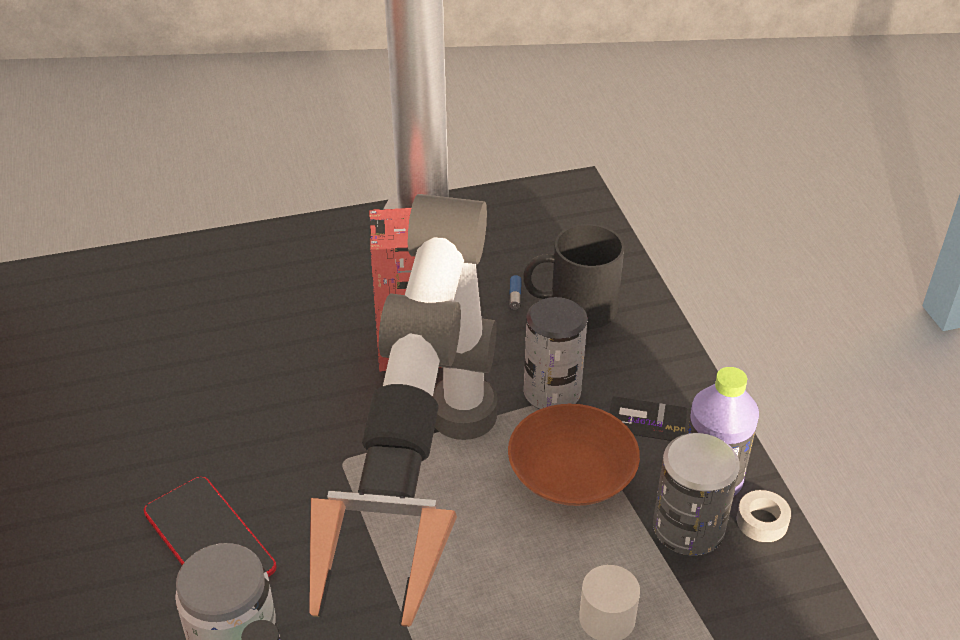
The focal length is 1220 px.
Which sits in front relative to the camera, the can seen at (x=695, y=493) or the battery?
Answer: The can.
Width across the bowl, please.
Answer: 0.14 metres.
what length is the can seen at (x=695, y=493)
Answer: 0.12 metres.
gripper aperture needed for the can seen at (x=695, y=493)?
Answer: 0.07 metres.
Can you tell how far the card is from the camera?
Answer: 1.37 metres.
